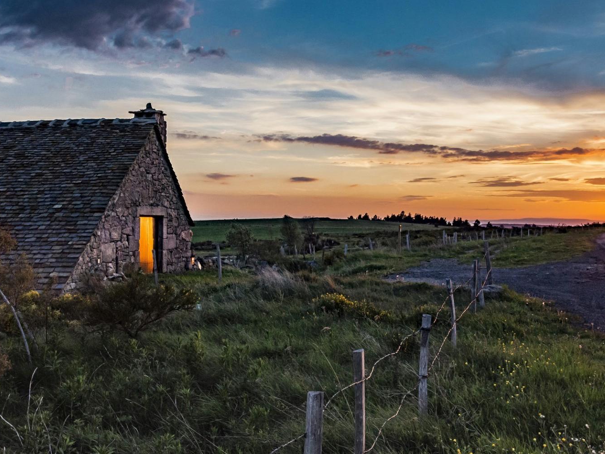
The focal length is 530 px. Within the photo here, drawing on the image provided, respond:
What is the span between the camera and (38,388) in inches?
259

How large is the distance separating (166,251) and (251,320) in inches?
418

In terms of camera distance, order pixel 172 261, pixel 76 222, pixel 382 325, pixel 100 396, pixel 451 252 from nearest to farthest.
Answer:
1. pixel 100 396
2. pixel 382 325
3. pixel 76 222
4. pixel 172 261
5. pixel 451 252

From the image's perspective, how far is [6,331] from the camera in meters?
7.78

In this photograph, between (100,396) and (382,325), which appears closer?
(100,396)

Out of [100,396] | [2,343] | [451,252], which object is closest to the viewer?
[100,396]

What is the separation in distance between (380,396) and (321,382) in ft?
2.58

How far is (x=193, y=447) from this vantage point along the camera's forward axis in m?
5.19

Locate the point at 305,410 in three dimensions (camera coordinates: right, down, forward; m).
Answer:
(0.02, 1.97, 5.69)

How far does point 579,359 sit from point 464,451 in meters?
3.70

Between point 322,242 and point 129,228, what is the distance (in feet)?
100

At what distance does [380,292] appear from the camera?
537 inches

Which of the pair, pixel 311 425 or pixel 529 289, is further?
pixel 529 289

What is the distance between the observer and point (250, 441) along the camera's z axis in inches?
201

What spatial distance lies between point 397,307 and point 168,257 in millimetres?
11223

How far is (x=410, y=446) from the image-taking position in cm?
489

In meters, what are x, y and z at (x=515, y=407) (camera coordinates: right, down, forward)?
(2.17, 1.84, 5.59)

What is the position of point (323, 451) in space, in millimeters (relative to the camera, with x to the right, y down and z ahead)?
(183, 2061, 4920)

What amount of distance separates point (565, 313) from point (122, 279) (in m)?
11.2

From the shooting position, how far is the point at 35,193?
1618 centimetres

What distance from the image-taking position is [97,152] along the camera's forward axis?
58.0 ft

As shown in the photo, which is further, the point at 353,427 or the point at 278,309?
the point at 278,309

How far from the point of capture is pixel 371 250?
101 ft
